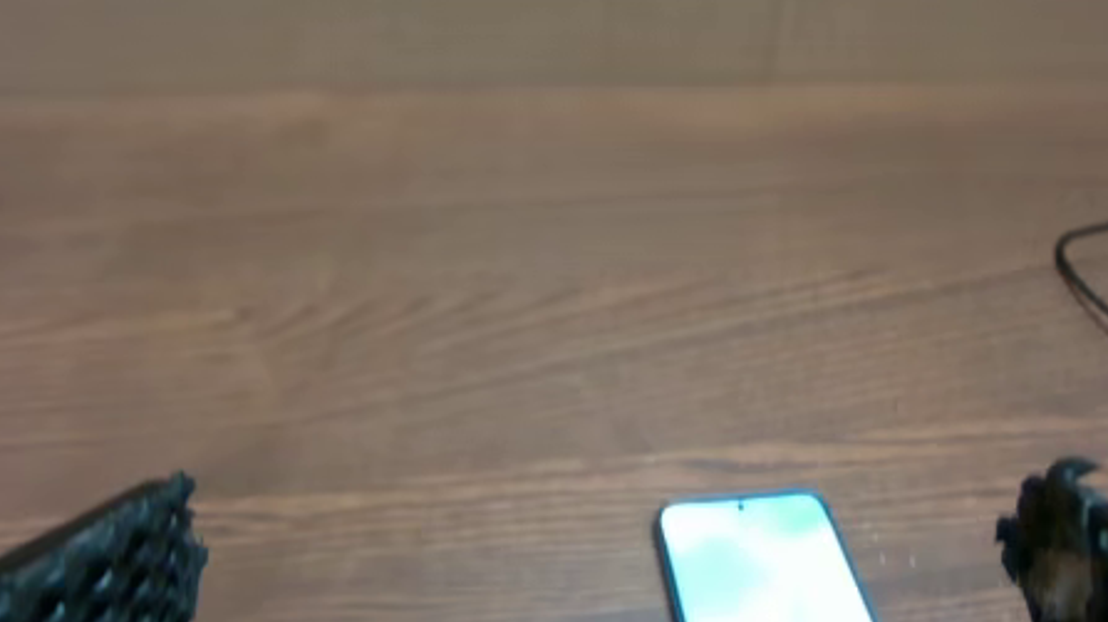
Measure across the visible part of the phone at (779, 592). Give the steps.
True span ≈ 7.5 cm
Endpoints: (672, 601), (858, 587)
Span in the image = sqrt((858 - 672)^2 + (601 - 587)^2) = 187 px
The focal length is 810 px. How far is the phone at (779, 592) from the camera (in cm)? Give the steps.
Depth = focal length * true span / span in the image = 810 * 7.5 / 187 = 32.5 cm
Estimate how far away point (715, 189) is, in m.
0.55
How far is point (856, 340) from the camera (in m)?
0.44
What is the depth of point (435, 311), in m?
0.44
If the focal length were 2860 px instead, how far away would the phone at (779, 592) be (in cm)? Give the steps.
Depth = focal length * true span / span in the image = 2860 * 7.5 / 187 = 114.7 cm
